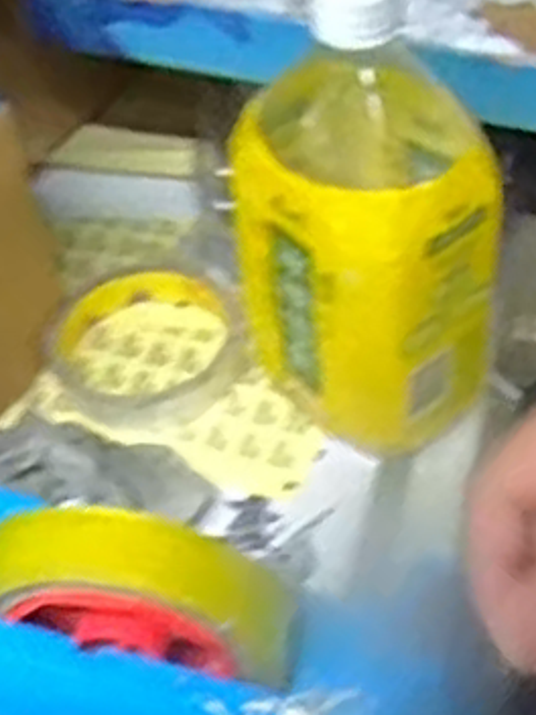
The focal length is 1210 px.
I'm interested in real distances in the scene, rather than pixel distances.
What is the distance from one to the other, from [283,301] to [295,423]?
76 millimetres

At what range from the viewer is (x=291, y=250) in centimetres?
46.3

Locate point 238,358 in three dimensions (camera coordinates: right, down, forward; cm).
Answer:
(-1.3, 0.1, 56.6)

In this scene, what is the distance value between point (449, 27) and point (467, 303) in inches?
5.21

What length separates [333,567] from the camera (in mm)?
498

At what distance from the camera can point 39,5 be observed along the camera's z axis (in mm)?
540

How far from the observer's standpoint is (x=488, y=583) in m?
0.287

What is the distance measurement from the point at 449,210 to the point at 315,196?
48 millimetres

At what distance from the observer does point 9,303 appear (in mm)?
538

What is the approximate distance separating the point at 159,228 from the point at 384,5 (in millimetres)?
249

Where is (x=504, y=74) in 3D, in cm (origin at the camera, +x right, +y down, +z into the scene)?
(9.4, -11.1, 48.4)

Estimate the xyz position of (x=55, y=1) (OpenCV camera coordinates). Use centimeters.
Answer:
(-8.7, -14.7, 53.5)

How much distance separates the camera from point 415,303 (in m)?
0.452

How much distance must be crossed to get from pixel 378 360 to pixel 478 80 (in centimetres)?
12.0

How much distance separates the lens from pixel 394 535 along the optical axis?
0.516 meters

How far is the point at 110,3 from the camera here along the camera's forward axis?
52.5cm

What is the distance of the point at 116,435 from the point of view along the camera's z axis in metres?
0.546

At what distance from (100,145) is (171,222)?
0.068 meters
